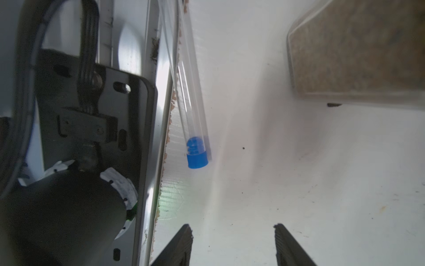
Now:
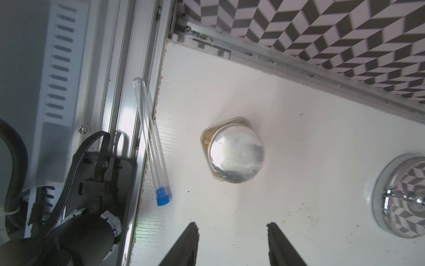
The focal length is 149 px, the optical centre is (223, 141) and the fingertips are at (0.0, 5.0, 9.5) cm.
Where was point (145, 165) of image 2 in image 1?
[172, 95]
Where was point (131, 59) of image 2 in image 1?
out of view
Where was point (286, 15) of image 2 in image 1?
out of view
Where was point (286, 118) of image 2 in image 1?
out of view
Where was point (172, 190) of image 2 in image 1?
[212, 145]
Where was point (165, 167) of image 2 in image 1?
[203, 103]
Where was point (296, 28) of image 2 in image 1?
out of view
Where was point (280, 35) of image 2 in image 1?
out of view
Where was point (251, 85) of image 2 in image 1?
out of view
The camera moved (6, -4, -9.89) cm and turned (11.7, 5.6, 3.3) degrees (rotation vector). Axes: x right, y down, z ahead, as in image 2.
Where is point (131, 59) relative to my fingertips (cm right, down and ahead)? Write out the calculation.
Same point in image 1: out of view, so can't triangulate
Depth by eye ~ 20.8 cm
Right of the camera ~ -12.9 cm
Down from the camera ~ -10.7 cm
Offset = (right, down, depth) - fingertips = (-12.9, -10.7, 20.8) - (0.0, 5.0, 9.5) = (-12.9, -15.7, 11.3) cm
Between the fingers? no
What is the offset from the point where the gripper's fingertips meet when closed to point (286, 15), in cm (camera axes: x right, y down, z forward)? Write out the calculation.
Same point in image 1: out of view, so can't triangulate
Depth by eye ~ 20.1 cm
Right of the camera ~ 8.5 cm
Down from the camera ~ -16.0 cm
Offset = (right, down, depth) - fingertips = (8.5, -16.0, 20.1) - (0.0, 5.0, 9.5) = (8.5, -21.0, 10.6) cm
Between the fingers? no
